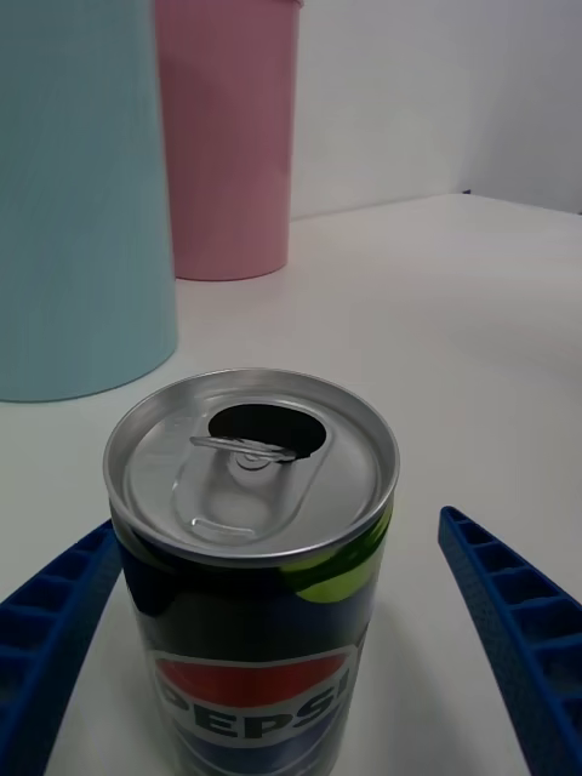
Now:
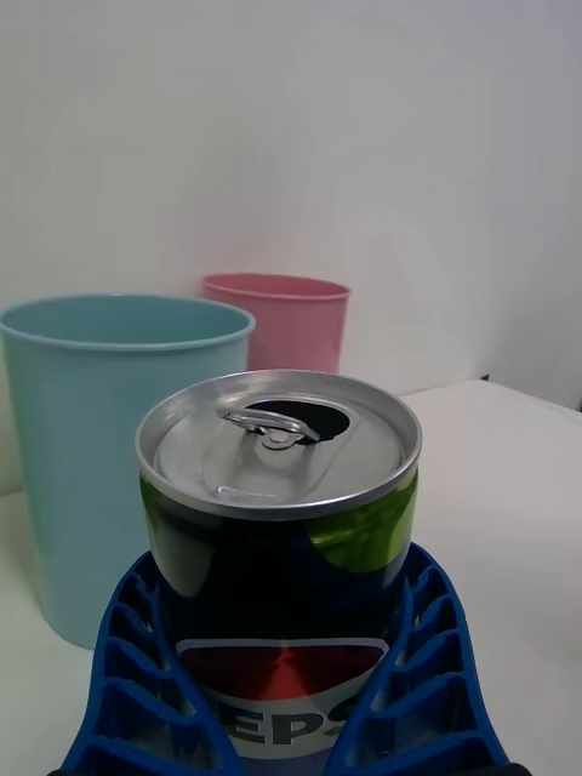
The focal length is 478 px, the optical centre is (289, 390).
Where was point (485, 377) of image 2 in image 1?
[467, 191]
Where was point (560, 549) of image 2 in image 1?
[552, 305]
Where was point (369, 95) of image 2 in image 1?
out of view
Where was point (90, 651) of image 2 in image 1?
[5, 403]
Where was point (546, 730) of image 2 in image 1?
[539, 432]
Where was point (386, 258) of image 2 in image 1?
[350, 9]
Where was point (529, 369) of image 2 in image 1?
[515, 183]
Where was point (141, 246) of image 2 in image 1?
out of view
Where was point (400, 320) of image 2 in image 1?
[370, 103]
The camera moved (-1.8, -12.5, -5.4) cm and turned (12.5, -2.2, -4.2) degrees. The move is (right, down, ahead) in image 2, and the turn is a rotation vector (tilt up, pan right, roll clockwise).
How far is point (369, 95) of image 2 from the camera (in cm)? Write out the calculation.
Match in image 1: out of view, so can't triangulate
Estimated depth: about 59.3 cm
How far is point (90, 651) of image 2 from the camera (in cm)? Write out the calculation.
Match in image 1: (5, 403)
Lens distortion: small
Corrected for the turn = (5, 403) rotated by (-12.5, 2.2, 4.2) degrees = (19, 488)
Disparity in y = 488 - 651 = -163 px
Pixels from centre = 488 - 390 = 98 px
Depth = (focal length * move down - pixels from centre * move ahead) / disparity = (478 * (-12.5) - 98 * (-5.4)) / (-163) = (-5975 - (-529.2)) / (-163) = -5445.8 / (-163) = 33.4 cm
